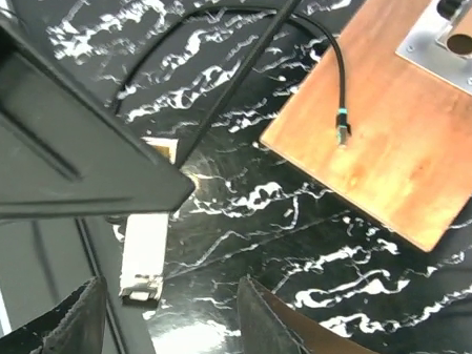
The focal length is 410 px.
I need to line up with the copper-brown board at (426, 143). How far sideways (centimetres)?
28.0 centimetres to the right

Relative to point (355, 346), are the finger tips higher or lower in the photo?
higher

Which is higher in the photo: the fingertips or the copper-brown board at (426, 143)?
the copper-brown board at (426, 143)

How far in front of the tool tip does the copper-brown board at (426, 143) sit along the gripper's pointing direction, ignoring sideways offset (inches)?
11.2 inches

